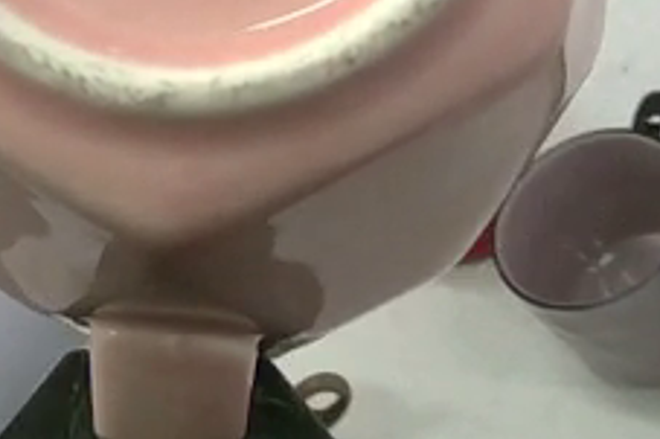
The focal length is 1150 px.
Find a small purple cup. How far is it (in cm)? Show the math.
Location: (614, 248)
Opposite edges: (582, 133), (653, 385)
Size in pixels = √((653 - 582)² + (385 - 133)²) = 262 px
Real size ≈ 11.5 cm
Depth = focal length · real size / size in pixels = 1150 · 11.5 / 262 = 50.5 cm
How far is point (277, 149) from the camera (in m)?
0.086
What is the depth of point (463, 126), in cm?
9.1
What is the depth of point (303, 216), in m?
0.092
